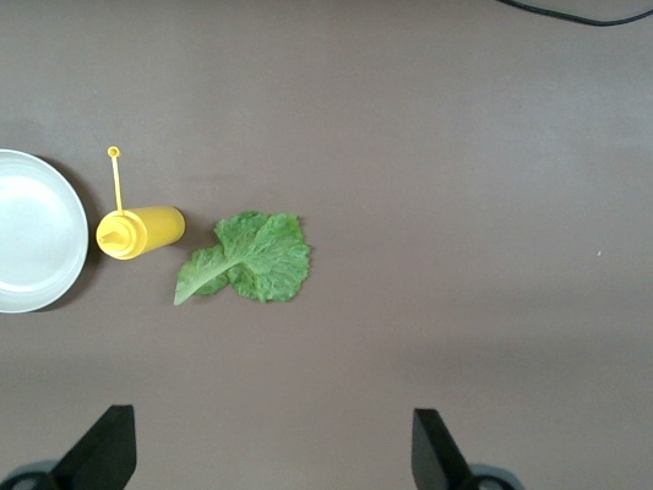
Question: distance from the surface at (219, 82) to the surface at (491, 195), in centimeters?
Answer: Best guess: 35.6 cm.

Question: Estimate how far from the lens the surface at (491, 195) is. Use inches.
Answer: I'd say 23.0 in.

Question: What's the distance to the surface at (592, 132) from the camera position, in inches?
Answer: 22.8 in.

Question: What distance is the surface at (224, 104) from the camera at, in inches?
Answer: Approximately 22.3 in.

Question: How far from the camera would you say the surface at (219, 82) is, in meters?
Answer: The depth is 0.563 m.

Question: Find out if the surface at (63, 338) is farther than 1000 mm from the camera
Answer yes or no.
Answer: No.

